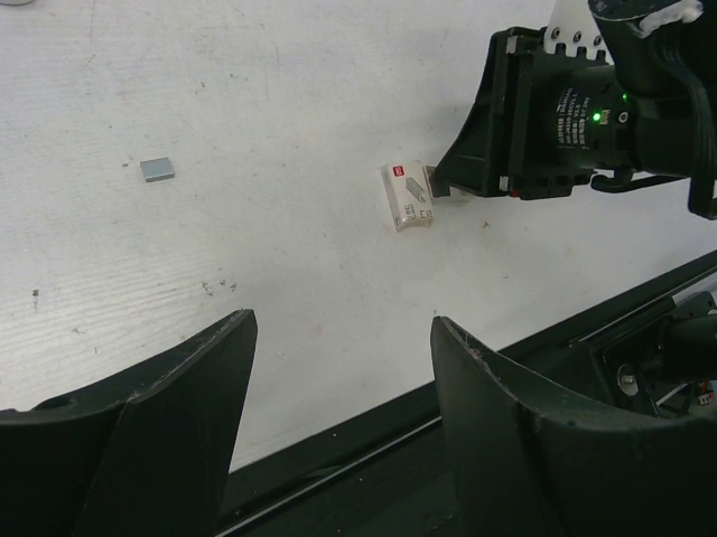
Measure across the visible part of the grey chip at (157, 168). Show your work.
True size ≈ 1.9 cm
Opposite edges: (143, 172), (172, 166)
Apparent size = √((172 - 143)² + (172 - 166)²) = 30 px
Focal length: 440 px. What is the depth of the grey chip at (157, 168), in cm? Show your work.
Depth = focal length × true size / apparent size = 440 × 1.9 / 30 = 27.9 cm
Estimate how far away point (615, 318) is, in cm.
43.7
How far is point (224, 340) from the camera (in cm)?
11.7
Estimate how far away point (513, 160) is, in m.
0.266
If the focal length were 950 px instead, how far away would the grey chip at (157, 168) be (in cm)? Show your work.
Depth = focal length × true size / apparent size = 950 × 1.9 / 30 = 60.2 cm
